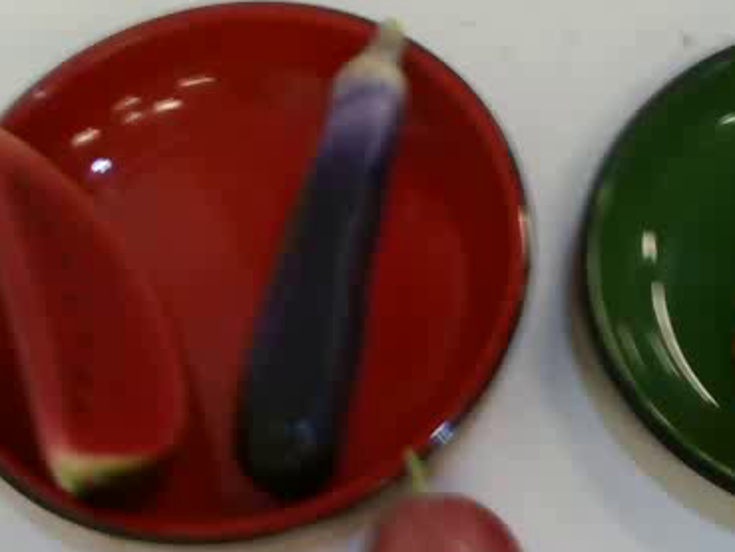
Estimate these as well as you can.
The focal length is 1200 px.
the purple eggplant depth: 18 in.
